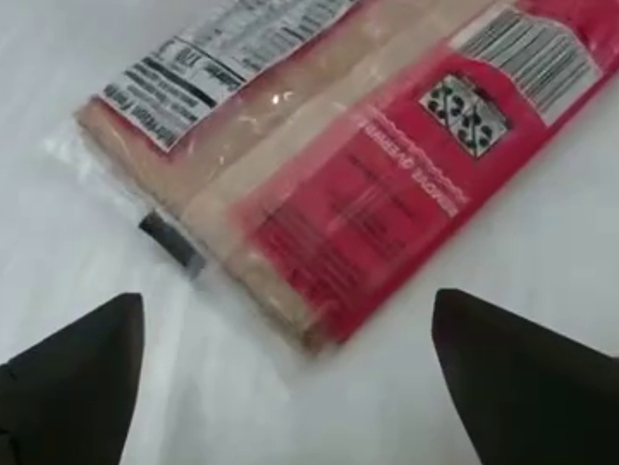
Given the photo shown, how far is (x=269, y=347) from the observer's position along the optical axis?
14.7cm

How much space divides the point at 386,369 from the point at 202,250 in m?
0.058

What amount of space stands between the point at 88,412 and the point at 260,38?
13.4 centimetres

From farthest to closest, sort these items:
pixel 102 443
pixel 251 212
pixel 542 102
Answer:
1. pixel 542 102
2. pixel 251 212
3. pixel 102 443

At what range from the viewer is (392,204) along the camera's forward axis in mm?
153

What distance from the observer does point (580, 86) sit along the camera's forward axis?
0.583ft

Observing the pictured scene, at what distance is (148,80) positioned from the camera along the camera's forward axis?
169 millimetres

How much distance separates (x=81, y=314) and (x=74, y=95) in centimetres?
7.9

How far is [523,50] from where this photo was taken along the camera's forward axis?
177 mm

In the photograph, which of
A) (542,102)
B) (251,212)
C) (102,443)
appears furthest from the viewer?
(542,102)

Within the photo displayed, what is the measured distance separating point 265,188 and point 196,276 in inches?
1.23

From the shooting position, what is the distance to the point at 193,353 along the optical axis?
0.473 ft

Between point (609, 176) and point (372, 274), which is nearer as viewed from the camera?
point (372, 274)

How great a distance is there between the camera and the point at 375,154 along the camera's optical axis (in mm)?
157

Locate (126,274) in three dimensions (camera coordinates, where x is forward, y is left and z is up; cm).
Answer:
(15.3, 5.2, -1.2)

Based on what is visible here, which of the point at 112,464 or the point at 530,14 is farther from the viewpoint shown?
the point at 530,14

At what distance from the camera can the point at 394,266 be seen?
5.95 inches

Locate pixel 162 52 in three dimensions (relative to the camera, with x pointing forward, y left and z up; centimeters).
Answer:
(17.4, 4.8, 5.8)

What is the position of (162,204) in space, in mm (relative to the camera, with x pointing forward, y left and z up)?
(153, 42, 8)

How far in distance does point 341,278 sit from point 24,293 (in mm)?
88

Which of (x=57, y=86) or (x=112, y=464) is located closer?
(x=112, y=464)

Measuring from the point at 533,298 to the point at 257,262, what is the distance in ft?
0.244

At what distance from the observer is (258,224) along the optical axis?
0.481 ft
